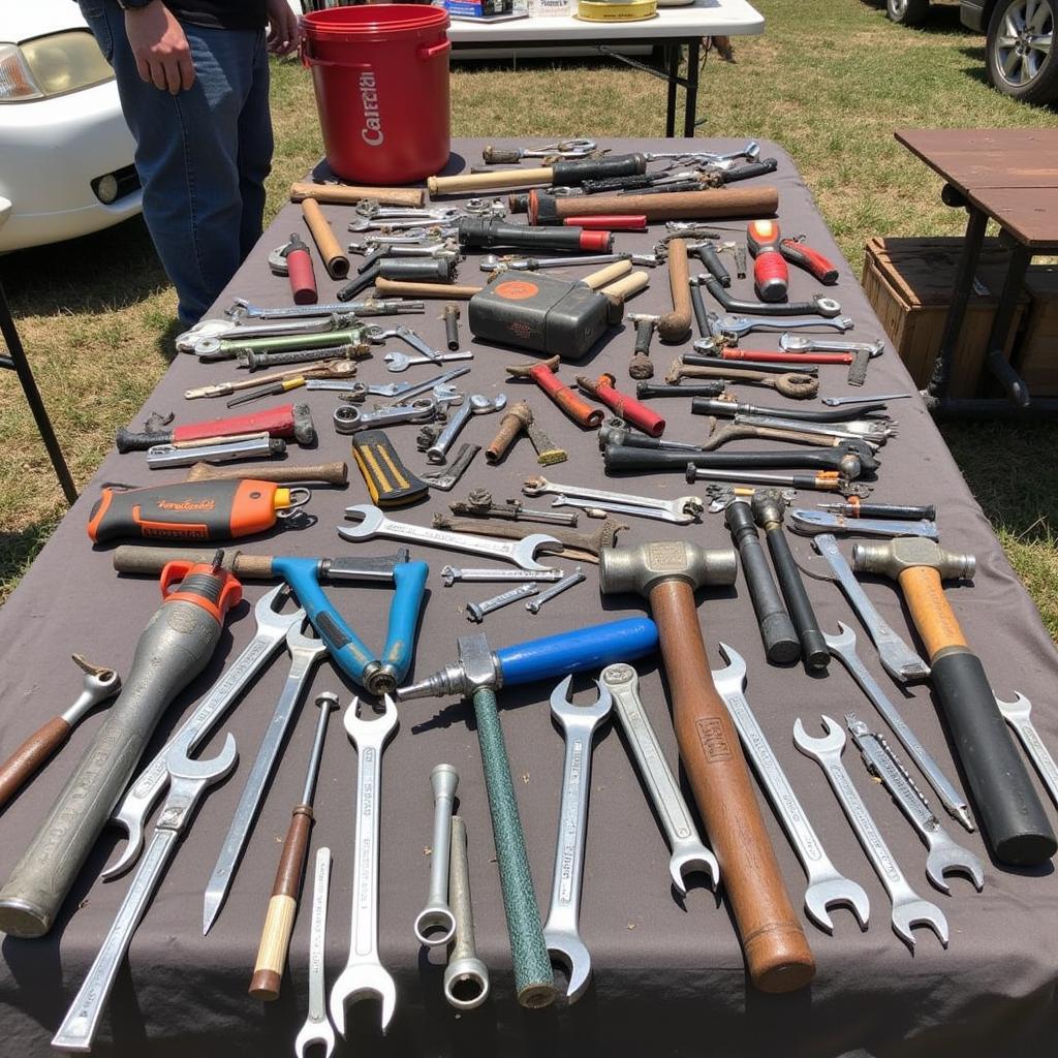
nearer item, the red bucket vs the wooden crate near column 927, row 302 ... The red bucket
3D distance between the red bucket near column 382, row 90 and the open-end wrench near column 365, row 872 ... 5.0 feet
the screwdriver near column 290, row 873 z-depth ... 3.2 feet
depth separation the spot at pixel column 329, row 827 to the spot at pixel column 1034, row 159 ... 4.5 feet
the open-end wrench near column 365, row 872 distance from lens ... 3.2 feet
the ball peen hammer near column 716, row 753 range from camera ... 3.4 feet
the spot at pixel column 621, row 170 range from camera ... 7.4 feet
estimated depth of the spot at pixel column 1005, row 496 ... 7.8 feet
